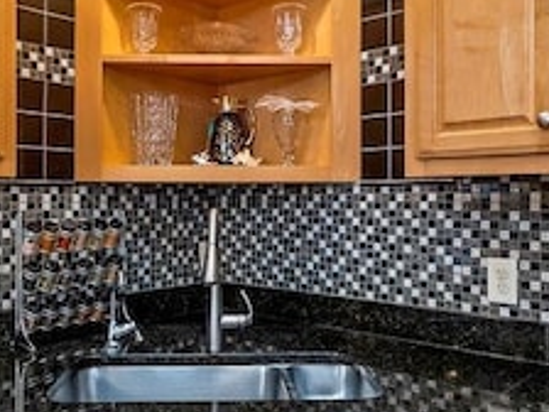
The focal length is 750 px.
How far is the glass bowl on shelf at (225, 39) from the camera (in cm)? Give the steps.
Edges: (185, 37), (255, 37)
Physical size ≈ 19.6 cm
Size in the image = 255 - 185 = 70 px
Depth = focal length * physical size / size in the image = 750 * 19.6 / 70 = 210.0 cm
